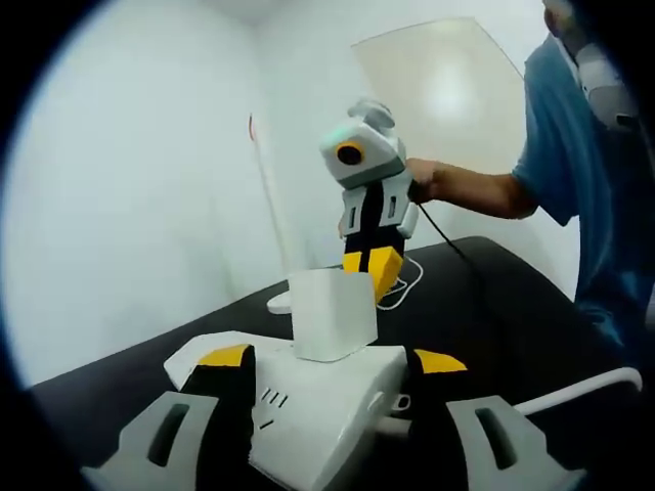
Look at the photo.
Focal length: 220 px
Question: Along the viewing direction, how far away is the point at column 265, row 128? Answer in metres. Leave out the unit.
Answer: 0.872

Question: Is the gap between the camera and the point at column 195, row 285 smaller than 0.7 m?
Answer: yep

